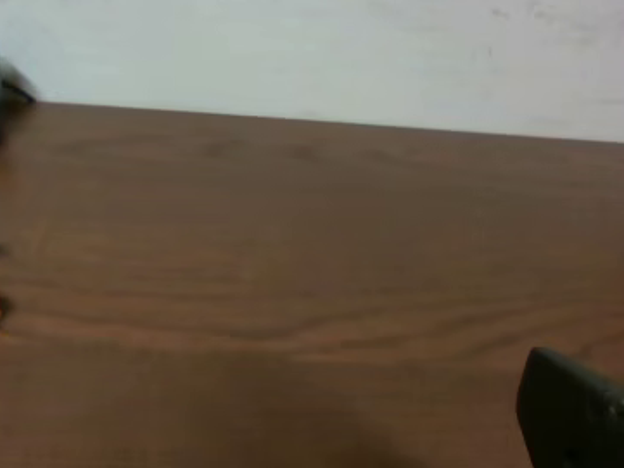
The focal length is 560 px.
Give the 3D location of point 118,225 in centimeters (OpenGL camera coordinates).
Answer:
(-14.2, 0.6, -39.6)

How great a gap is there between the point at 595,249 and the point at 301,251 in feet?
0.769

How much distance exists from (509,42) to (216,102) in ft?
1.001

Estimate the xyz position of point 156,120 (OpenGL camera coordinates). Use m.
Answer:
(-0.160, 0.117, -0.556)

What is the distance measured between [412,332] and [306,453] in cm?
11.4

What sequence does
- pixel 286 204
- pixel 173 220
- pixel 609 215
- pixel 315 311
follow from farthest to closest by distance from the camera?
pixel 609 215 > pixel 286 204 > pixel 173 220 > pixel 315 311

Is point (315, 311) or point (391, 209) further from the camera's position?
point (391, 209)

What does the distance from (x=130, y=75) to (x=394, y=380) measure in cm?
41.1

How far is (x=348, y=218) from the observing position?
1.493 feet

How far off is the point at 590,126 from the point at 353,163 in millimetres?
299

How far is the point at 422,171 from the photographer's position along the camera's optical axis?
1.781ft

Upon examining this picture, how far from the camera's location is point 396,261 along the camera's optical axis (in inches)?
16.37

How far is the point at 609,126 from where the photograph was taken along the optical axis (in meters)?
0.667

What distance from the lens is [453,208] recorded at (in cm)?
49.5

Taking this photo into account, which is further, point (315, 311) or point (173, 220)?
point (173, 220)

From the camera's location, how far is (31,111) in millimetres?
531

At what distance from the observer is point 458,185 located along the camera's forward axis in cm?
53.0

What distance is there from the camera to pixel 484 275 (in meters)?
0.419

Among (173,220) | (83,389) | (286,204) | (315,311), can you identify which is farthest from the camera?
(286,204)

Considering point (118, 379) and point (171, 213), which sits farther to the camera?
point (171, 213)

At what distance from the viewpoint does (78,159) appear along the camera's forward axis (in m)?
0.466

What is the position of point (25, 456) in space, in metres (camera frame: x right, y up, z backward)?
(-0.129, -0.101, -0.241)
